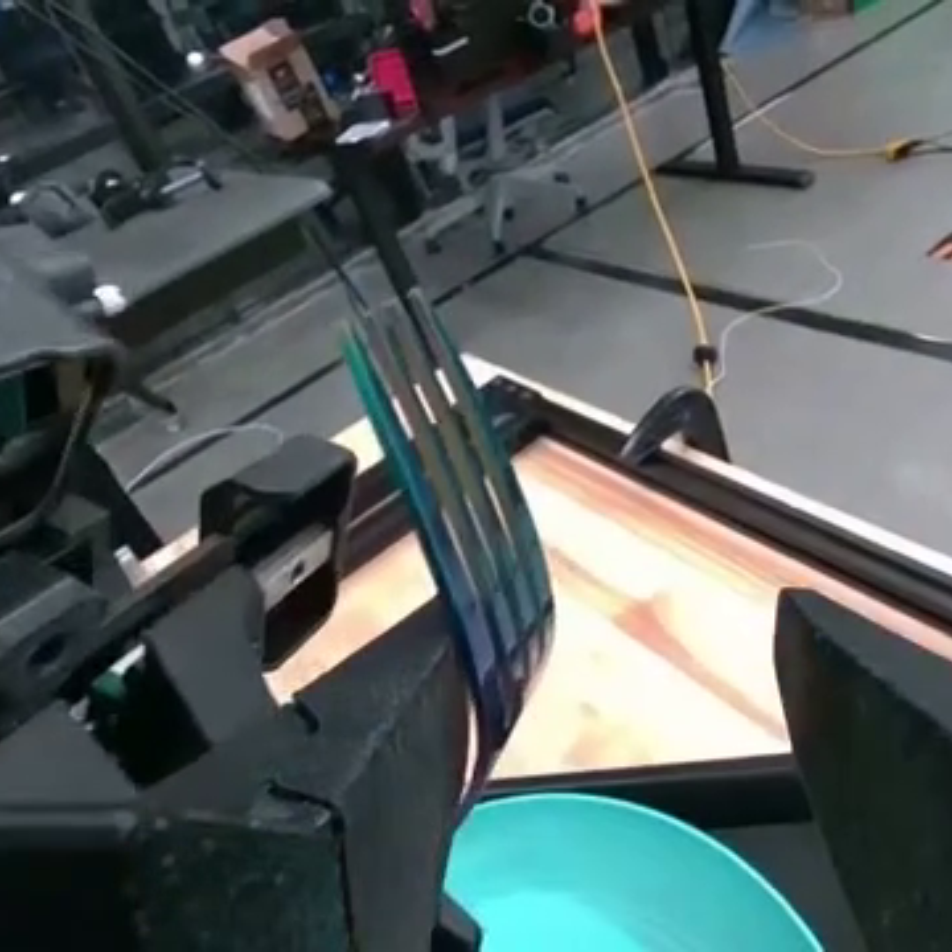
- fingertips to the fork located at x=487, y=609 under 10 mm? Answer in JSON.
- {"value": false}
